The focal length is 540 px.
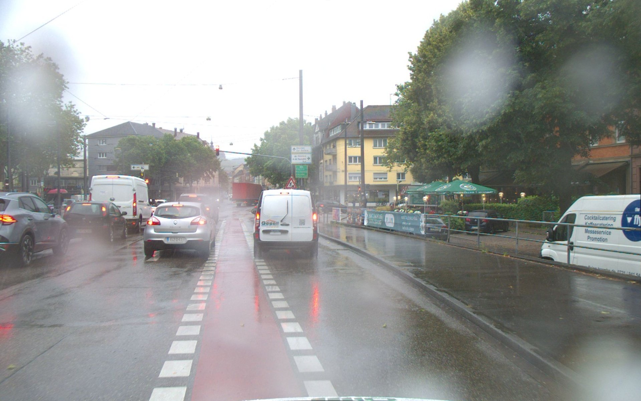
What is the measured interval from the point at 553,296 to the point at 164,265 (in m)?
9.85

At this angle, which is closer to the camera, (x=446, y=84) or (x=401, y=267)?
(x=401, y=267)

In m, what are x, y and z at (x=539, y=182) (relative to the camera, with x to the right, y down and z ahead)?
(10.36, -0.67, 26.14)

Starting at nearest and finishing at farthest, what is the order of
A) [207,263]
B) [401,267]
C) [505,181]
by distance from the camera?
1. [401,267]
2. [207,263]
3. [505,181]

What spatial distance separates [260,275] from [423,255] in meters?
9.56

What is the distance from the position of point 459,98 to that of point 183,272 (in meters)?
15.1

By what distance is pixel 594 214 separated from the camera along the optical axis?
13.4 meters

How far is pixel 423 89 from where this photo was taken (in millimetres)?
47959

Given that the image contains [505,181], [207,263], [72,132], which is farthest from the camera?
[72,132]

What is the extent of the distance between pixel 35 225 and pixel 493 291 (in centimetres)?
1002

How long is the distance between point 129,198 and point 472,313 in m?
19.5

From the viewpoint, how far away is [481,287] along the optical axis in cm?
884

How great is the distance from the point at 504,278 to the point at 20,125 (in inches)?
2909

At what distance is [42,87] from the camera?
220ft

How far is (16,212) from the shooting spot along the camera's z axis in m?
11.8

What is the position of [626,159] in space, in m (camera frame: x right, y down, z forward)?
(21.37, -2.56, 38.37)

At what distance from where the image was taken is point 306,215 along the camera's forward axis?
13864 millimetres

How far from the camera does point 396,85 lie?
69.5 meters

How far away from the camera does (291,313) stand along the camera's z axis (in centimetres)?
1364

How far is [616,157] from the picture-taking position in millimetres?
39455

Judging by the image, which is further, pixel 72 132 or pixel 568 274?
pixel 72 132

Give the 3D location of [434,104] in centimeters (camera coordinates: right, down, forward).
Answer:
(926, -757, 4595)
